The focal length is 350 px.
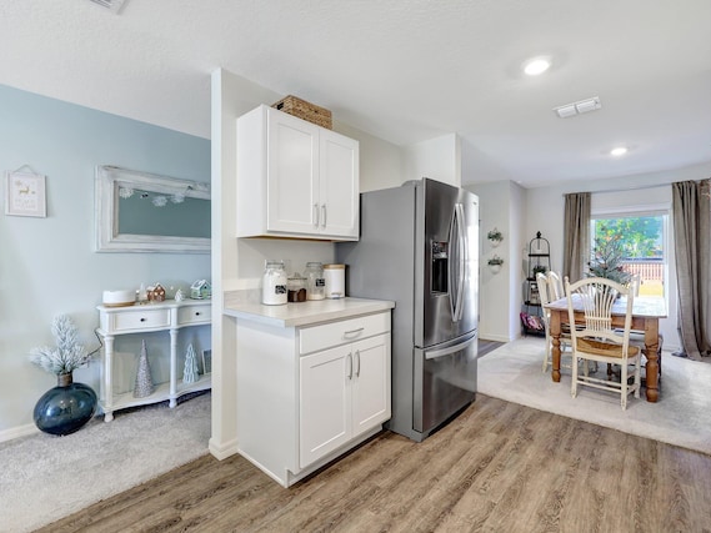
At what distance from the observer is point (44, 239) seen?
265cm

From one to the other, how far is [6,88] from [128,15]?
4.73 ft

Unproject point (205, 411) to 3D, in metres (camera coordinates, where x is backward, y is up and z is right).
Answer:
(-2.93, -1.20, -1.24)

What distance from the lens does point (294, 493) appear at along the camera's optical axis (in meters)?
1.90

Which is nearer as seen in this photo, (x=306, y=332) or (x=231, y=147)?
(x=306, y=332)

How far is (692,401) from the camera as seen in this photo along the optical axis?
3.05m

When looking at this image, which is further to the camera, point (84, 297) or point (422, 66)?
point (84, 297)

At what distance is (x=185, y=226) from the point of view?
3.37 meters

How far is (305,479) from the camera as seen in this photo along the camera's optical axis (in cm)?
202

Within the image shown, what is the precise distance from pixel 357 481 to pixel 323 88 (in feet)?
8.46

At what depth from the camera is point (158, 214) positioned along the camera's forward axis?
3207 millimetres

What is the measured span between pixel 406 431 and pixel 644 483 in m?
1.37

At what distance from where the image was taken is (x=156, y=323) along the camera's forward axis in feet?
9.53

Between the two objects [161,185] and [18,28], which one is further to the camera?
[161,185]

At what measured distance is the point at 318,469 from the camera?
2102 millimetres

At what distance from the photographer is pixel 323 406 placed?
2.04 m

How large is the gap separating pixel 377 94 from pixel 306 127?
673mm

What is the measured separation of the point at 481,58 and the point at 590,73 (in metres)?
0.80

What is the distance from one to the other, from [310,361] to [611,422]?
2434 mm

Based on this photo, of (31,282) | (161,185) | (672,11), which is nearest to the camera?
(672,11)

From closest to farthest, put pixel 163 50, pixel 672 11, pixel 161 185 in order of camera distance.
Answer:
pixel 672 11 < pixel 163 50 < pixel 161 185

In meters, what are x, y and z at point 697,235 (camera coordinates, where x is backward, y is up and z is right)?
(-4.54, 0.41, 4.49)

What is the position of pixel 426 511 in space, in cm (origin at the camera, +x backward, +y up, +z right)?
(-177, -124, 36)
